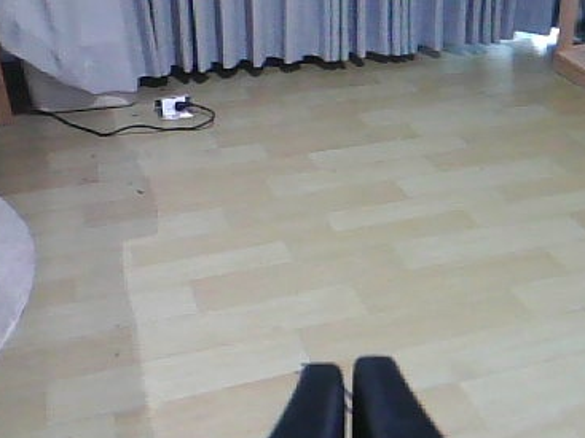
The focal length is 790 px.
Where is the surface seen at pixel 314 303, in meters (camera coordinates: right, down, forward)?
(0.050, 0.184, 1.706)

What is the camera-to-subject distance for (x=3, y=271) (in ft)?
6.026

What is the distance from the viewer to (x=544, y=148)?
2.353 m

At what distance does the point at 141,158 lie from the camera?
2375 millimetres

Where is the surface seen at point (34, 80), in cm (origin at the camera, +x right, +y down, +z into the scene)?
(-82.5, -44.6, 260.9)

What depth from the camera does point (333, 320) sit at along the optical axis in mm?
1651

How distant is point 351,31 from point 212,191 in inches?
43.89

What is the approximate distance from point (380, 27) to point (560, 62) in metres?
0.688

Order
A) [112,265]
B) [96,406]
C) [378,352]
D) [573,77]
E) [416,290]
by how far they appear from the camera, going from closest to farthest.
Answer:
[96,406], [378,352], [416,290], [112,265], [573,77]

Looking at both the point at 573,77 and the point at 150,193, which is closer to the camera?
the point at 150,193

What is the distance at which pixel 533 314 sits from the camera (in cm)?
164.1

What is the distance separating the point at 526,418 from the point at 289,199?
0.945 m

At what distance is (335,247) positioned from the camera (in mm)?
1901

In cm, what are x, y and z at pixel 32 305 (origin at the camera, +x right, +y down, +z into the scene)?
(-55.4, 18.5, 174.0)

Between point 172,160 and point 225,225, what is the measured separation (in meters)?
0.434

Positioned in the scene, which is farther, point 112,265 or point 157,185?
point 157,185

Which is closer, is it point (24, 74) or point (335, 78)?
point (24, 74)

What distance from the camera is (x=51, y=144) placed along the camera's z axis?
2473mm

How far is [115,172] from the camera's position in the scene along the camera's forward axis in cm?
229.2

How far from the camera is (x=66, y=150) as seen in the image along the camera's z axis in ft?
7.987

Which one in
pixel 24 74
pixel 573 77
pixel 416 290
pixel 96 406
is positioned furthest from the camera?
pixel 573 77

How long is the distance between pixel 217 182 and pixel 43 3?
83.9cm
